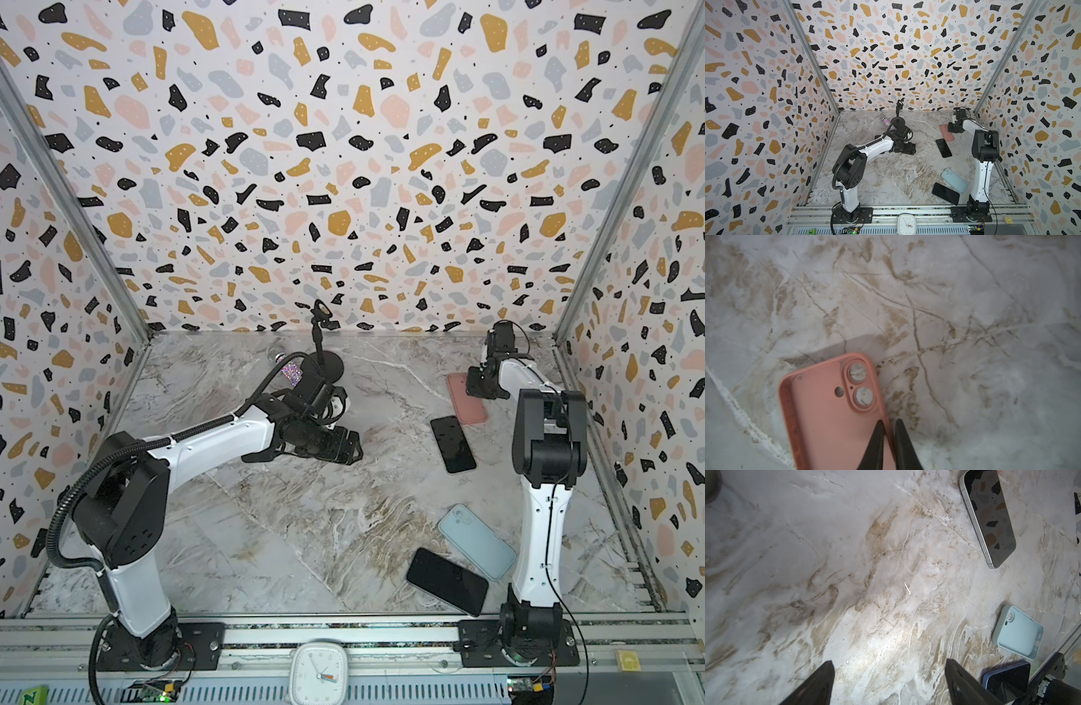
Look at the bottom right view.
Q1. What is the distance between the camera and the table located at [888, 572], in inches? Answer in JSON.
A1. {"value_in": 6.5}

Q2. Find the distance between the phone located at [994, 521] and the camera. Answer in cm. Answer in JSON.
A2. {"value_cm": 20.9}

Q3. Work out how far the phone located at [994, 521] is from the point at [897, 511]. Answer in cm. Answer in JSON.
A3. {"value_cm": 16.2}

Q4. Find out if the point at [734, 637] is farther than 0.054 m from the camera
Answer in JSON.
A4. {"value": true}

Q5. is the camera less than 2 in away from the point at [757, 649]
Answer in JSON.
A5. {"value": false}

